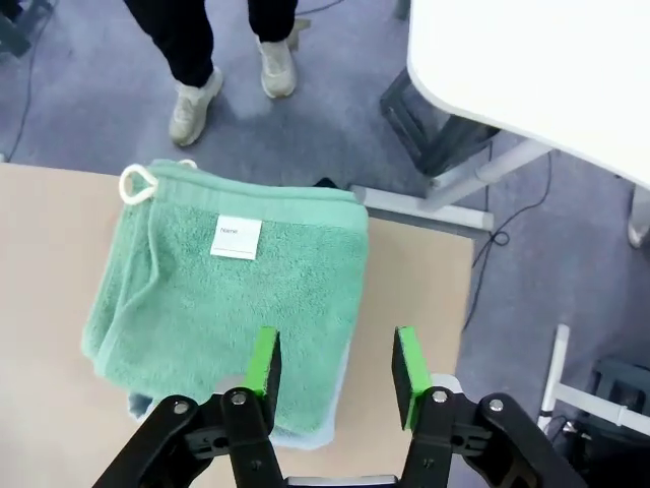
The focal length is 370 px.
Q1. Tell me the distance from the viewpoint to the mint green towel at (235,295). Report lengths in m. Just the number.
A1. 0.248

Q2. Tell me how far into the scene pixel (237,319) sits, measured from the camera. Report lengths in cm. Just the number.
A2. 24.5

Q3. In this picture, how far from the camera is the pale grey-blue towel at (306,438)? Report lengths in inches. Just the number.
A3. 9.9

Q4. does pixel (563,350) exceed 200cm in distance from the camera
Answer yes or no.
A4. no

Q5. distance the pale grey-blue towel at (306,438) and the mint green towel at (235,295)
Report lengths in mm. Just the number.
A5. 119

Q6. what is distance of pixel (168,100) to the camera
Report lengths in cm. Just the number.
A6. 117.9

